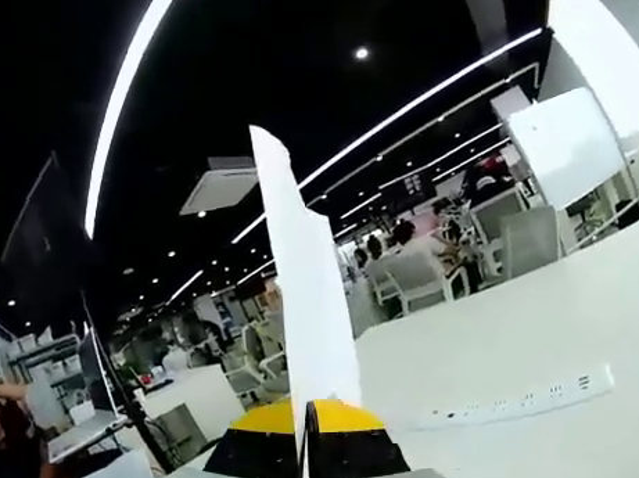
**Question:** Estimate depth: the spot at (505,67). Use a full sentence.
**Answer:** The camera is separated from the spot at (505,67) by 3.63 meters.

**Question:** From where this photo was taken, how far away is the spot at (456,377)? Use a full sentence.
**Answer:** Relative to the camera, the spot at (456,377) sits at a depth of 0.43 meters.

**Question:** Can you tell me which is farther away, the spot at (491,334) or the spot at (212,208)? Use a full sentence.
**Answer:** As for the spot at (491,334) and the spot at (212,208), the farther away is the spot at (212,208).

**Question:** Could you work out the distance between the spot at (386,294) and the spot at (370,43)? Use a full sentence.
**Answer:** The Euclidean distance from the spot at (386,294) to the spot at (370,43) measures 2.91 meters.

